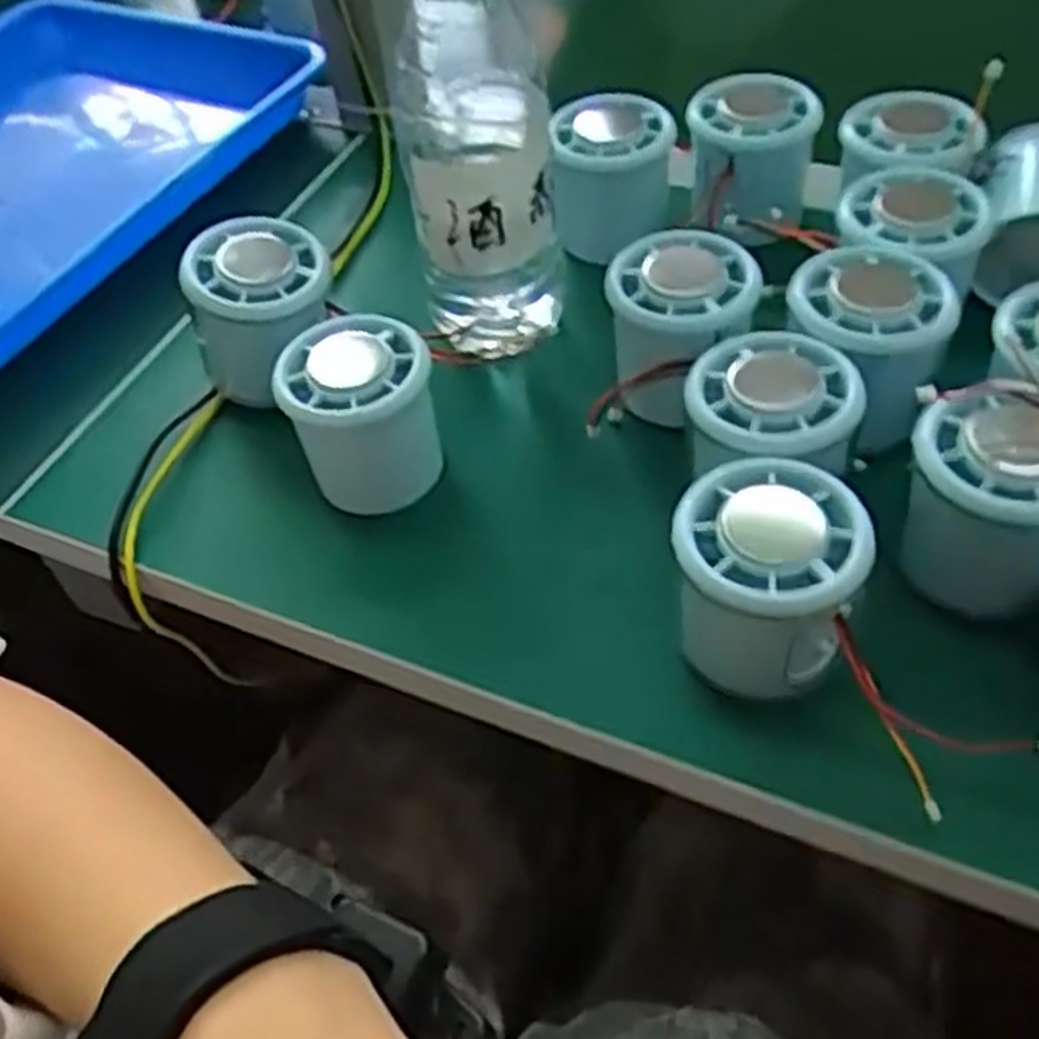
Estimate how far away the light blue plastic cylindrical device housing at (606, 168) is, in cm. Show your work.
Edges: (604, 93), (604, 267)
Physical span ≈ 7.9 cm
Span in the image = 267 − 93 = 174 px
Focal length ≈ 1050 px
Depth = focal length × physical span ÷ span in the image = 1050 × 7.9 ÷ 174 = 47.7 cm
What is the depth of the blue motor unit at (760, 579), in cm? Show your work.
Edges: (772, 458), (772, 700)
Physical span ≈ 7.5 cm
Span in the image = 700 − 458 = 242 px
Depth = focal length × physical span ÷ span in the image = 1050 × 7.5 ÷ 242 = 32.5 cm
